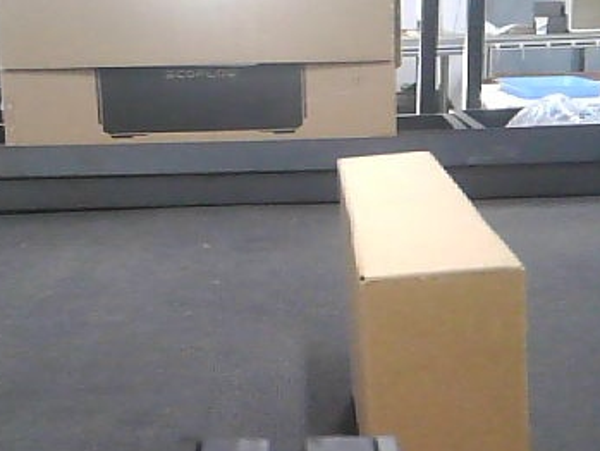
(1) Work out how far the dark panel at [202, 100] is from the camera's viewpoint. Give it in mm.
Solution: From where the picture was taken, the dark panel at [202, 100] is about 1038 mm away.
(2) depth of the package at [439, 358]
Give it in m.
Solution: Seen from the camera, the package at [439, 358] lies at a depth of 0.285 m.
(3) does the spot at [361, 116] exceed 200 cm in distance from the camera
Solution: nope
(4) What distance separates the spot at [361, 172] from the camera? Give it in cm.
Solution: The estimated depth of the spot at [361, 172] from the camera is 44.9 cm.
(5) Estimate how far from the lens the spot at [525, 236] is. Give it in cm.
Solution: The depth of the spot at [525, 236] is 87.0 cm.
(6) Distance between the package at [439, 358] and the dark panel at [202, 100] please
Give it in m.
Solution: The 3D distance between the package at [439, 358] and the dark panel at [202, 100] comes to 0.796 m.
